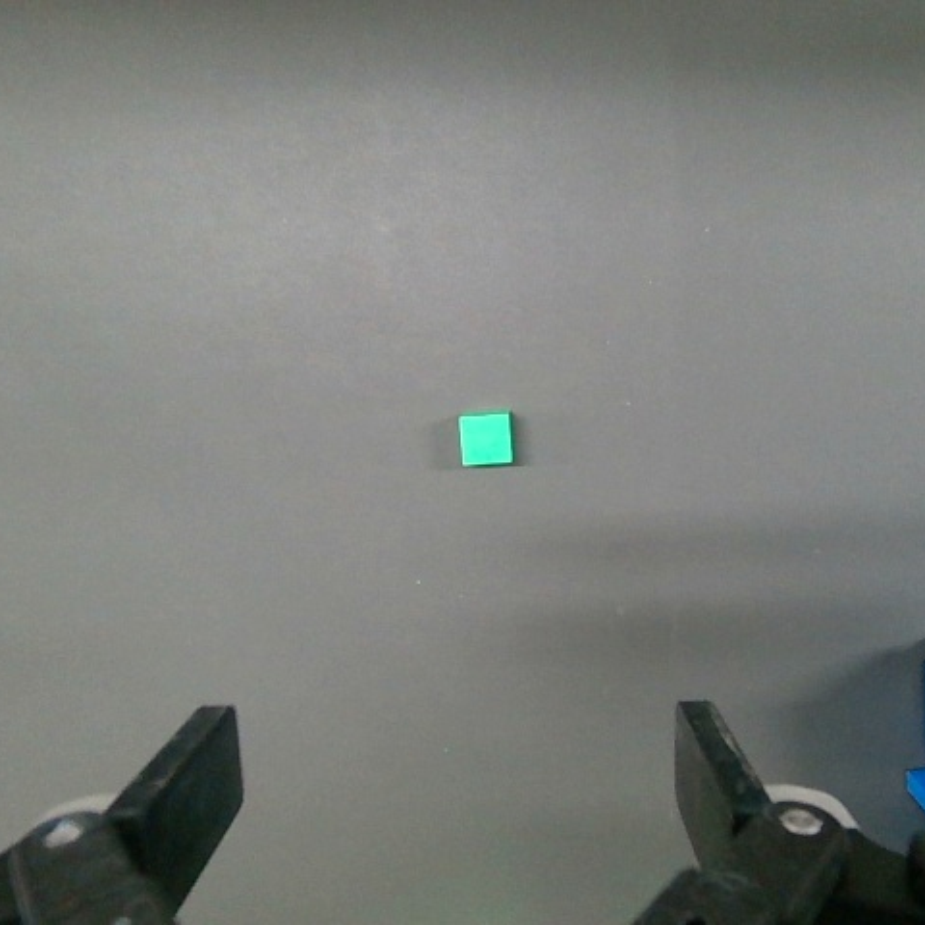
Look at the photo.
Relative to the camera, the green cube sits at a depth of 54 centimetres.
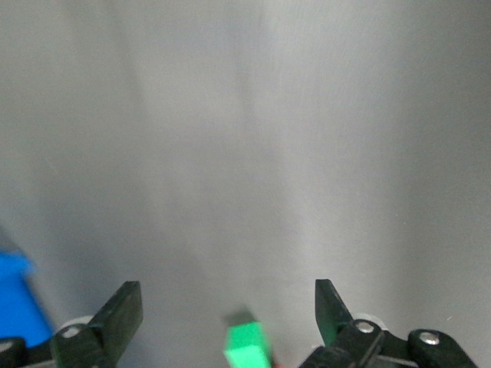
Relative to the camera, the green cube sits at a depth of 31 centimetres.
